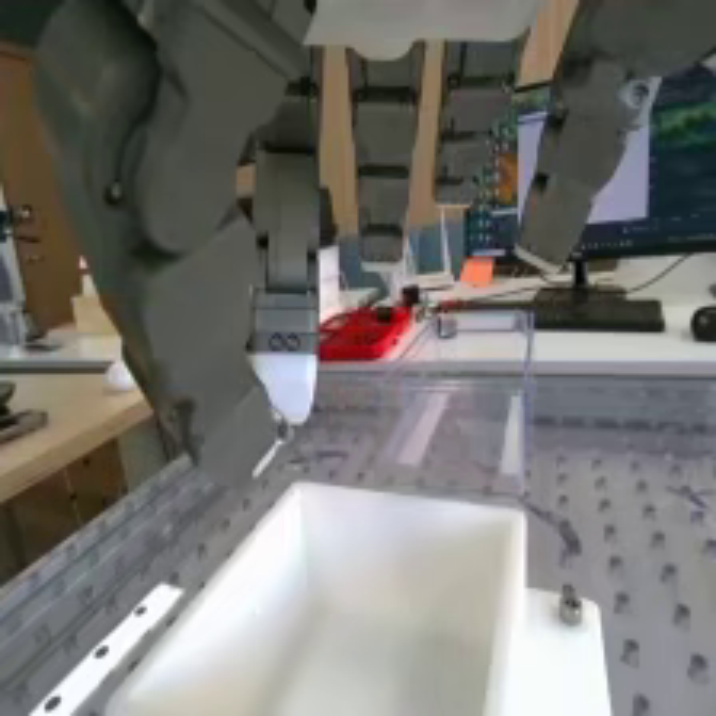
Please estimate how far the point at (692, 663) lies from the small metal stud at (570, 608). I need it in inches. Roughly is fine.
~2 inches.

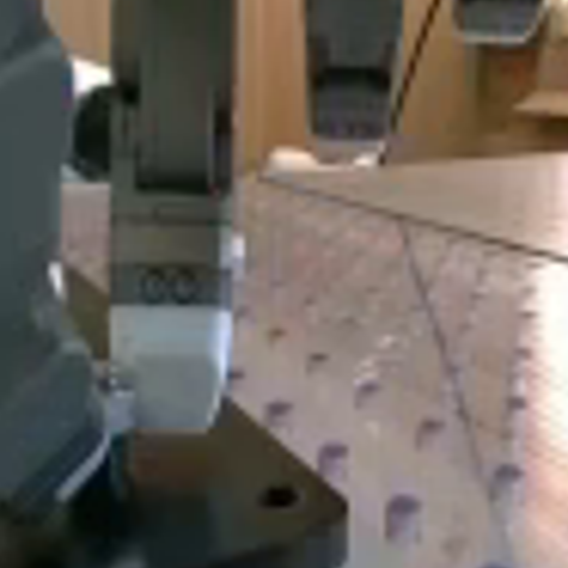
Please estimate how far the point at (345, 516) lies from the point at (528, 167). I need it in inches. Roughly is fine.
~22 inches.

